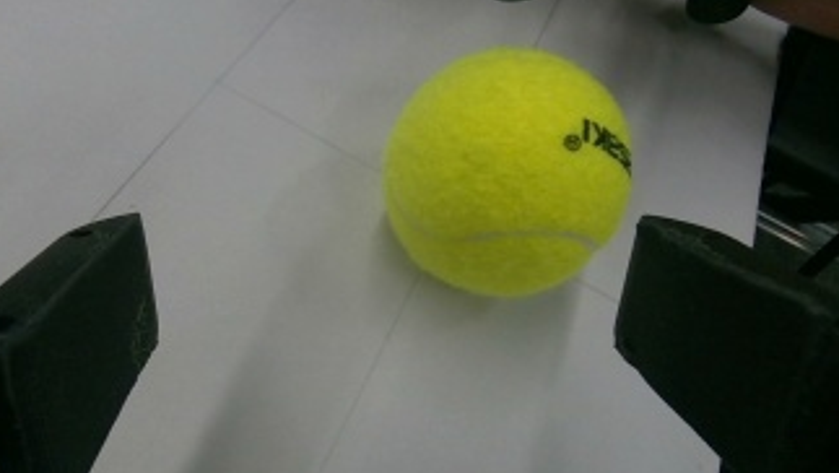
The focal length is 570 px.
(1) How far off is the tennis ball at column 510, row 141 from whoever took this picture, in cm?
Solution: 13 cm
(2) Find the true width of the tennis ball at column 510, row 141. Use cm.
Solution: 6 cm
